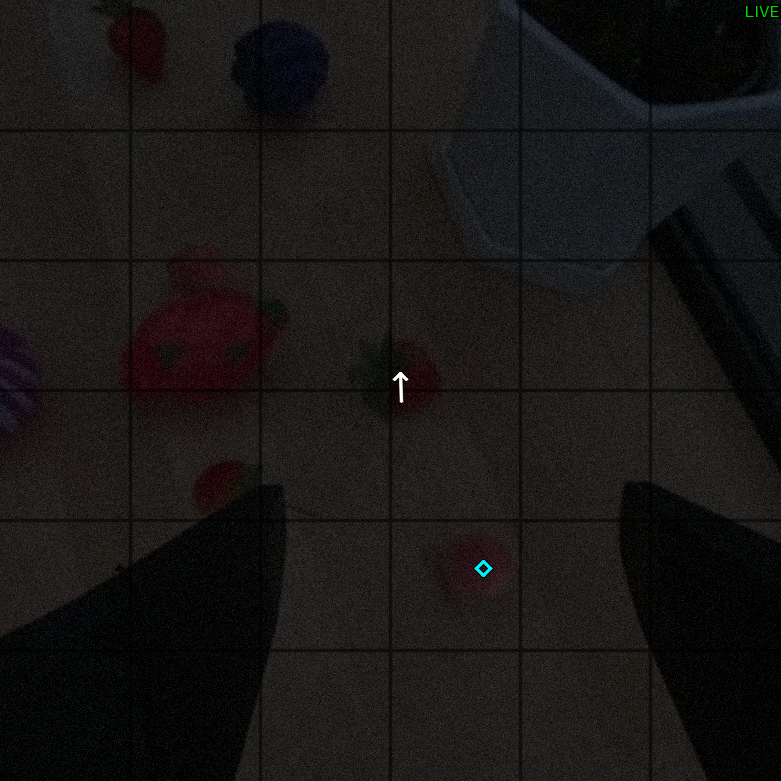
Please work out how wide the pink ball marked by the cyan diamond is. 3.0 cm
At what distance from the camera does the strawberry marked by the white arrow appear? 32.7 cm
